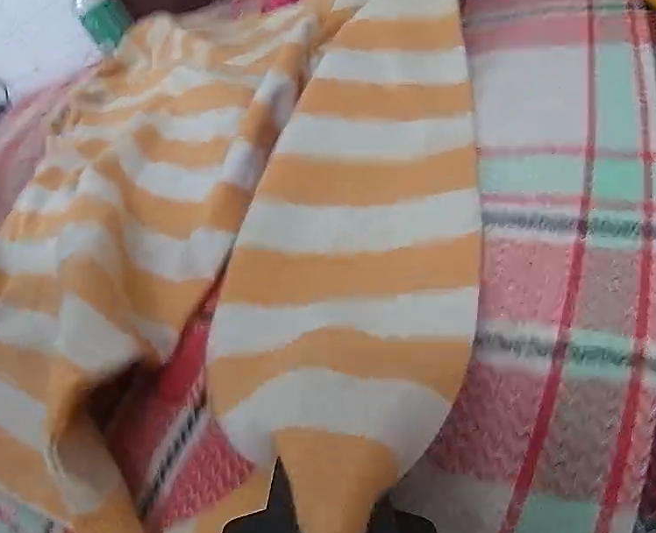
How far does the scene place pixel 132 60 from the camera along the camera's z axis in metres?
0.52

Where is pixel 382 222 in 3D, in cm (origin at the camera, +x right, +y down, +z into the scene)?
(2.1, -1.7, 20.4)

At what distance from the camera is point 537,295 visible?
0.16 m

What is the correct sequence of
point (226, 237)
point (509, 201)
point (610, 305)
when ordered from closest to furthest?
1. point (610, 305)
2. point (509, 201)
3. point (226, 237)

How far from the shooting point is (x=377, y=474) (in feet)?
0.35

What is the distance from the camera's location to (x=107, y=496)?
159mm

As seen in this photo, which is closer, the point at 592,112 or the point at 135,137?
the point at 592,112

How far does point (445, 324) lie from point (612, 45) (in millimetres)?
177

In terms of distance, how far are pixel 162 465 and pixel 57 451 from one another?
0.04 meters

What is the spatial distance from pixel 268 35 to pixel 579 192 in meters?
0.32

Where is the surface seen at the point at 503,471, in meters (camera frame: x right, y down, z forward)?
(0.046, 0.053, 0.129)

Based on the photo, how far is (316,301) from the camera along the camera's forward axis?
185 mm

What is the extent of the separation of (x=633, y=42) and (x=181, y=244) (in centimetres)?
24.9

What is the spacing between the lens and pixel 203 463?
0.577ft

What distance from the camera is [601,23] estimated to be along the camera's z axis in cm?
23.7

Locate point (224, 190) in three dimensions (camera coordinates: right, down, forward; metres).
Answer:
(-0.050, -0.037, 0.258)

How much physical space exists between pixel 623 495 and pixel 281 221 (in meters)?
0.16

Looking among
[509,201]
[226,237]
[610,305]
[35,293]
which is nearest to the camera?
[610,305]

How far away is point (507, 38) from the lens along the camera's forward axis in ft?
0.86

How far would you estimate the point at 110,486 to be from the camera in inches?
6.37

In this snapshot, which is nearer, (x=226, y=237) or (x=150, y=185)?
(x=226, y=237)

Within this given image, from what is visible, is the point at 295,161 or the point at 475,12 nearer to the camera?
the point at 295,161

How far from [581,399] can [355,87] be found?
0.18m
